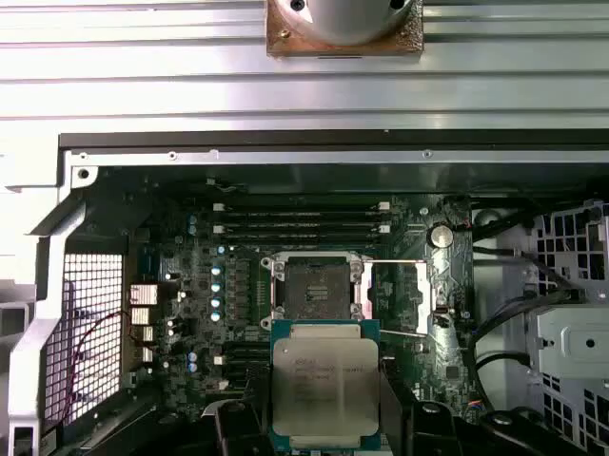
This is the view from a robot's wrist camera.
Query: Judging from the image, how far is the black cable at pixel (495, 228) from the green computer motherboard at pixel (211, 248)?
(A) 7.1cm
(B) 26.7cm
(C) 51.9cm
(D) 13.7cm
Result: (B) 26.7cm
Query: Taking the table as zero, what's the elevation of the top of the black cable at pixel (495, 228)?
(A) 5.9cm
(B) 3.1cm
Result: (A) 5.9cm
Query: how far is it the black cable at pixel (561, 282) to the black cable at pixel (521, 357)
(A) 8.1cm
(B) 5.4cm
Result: (A) 8.1cm
